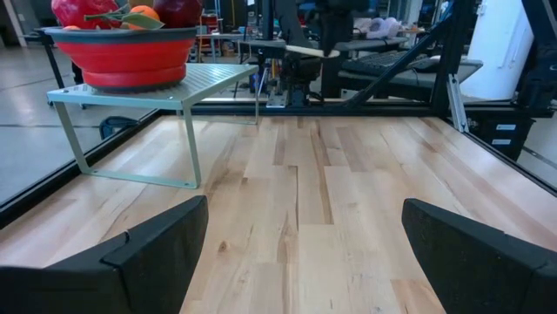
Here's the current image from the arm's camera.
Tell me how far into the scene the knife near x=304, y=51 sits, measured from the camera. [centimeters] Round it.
69
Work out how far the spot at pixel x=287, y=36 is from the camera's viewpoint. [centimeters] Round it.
68
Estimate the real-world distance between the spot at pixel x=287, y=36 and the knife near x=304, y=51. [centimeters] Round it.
5
